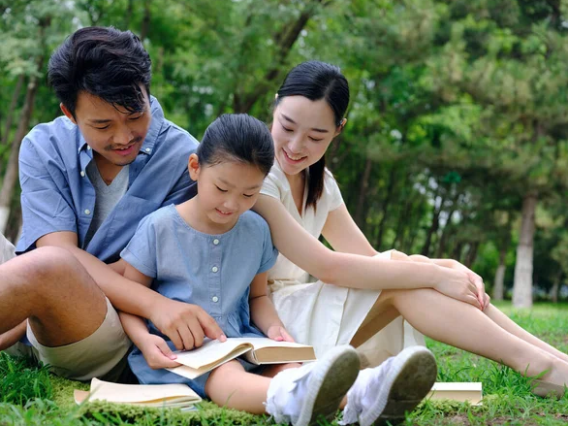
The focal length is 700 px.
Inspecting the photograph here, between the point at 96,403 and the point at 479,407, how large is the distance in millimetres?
1307

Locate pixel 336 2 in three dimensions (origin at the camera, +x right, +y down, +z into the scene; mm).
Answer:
(918, -3655, 12214)

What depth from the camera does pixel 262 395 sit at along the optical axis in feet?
7.22

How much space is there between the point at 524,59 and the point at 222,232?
46.6ft

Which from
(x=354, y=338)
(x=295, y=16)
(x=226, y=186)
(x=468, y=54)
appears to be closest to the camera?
(x=226, y=186)

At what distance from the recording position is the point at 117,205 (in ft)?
9.07

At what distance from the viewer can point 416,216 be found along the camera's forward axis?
21.4 metres

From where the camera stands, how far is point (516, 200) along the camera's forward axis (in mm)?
16436

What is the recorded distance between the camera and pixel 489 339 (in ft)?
8.83

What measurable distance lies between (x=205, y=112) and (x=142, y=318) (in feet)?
45.3

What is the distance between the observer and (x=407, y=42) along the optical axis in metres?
14.3

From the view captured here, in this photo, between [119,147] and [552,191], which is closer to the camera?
[119,147]

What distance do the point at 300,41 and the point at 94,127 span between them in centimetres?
1236

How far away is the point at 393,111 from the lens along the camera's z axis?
16.8 meters

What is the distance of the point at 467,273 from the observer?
2809 millimetres

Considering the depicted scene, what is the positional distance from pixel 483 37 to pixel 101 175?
45.6ft

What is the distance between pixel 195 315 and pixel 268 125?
111 centimetres

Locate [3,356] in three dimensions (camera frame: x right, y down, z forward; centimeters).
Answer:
(-117, 60, 294)

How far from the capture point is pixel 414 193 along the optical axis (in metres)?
20.3

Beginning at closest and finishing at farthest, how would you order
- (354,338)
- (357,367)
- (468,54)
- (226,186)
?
(357,367) → (226,186) → (354,338) → (468,54)

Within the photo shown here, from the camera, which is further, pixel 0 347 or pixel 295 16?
pixel 295 16

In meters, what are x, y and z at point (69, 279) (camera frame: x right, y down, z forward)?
(-0.70, 0.22, 2.29)

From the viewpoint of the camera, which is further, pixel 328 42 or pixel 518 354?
pixel 328 42
